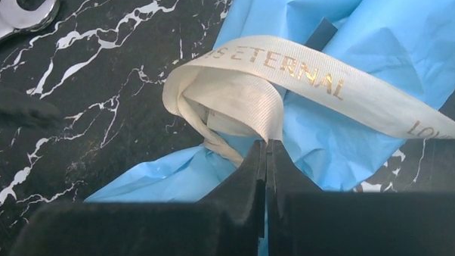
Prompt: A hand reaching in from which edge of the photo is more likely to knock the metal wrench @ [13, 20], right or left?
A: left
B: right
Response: A: left

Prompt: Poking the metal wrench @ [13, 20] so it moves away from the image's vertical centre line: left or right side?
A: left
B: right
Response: B: right

